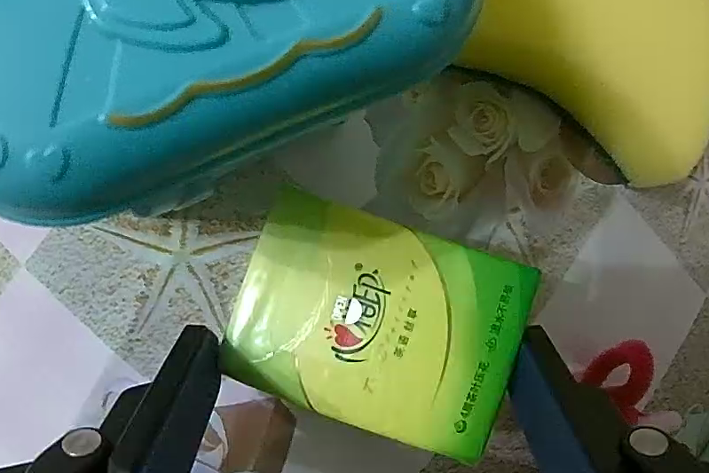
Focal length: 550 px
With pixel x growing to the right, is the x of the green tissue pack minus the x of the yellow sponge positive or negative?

negative

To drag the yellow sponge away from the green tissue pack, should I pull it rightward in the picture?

yes

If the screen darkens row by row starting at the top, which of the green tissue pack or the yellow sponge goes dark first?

the yellow sponge

